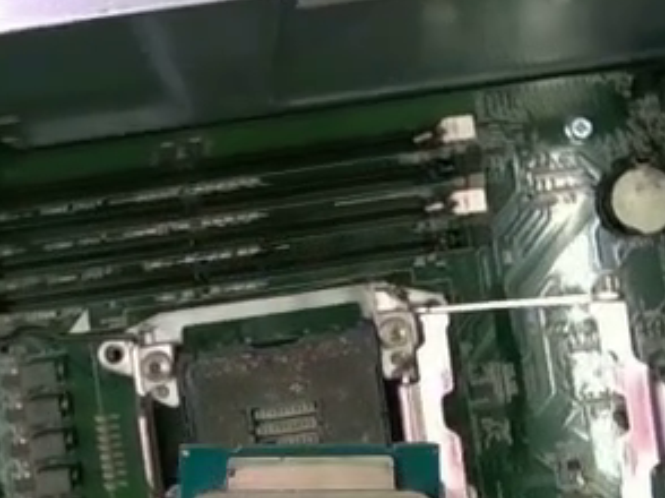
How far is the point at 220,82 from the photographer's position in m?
0.216

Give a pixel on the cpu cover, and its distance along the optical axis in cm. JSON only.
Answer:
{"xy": [638, 438], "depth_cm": 22.7}

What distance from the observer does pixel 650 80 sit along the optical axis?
27.7cm

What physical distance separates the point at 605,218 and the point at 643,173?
17mm

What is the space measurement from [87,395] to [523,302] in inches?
5.17

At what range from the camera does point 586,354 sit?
0.273m

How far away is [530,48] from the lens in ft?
0.784

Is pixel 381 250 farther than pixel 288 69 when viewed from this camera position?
Yes

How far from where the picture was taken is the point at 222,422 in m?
0.259

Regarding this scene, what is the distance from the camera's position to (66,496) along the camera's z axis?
25.7cm

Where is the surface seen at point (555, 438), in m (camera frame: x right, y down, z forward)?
(0.065, 0.055, 0.272)

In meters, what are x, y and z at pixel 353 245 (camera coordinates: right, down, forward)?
(0.006, -0.001, 0.266)

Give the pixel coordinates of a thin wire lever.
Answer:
(501,304)

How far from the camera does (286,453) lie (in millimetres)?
159

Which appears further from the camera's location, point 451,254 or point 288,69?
point 451,254

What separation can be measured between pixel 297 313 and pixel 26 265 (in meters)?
0.081

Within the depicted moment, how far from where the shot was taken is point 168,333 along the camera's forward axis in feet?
0.856

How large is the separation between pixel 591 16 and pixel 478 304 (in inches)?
3.66

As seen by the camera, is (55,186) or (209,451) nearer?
(209,451)
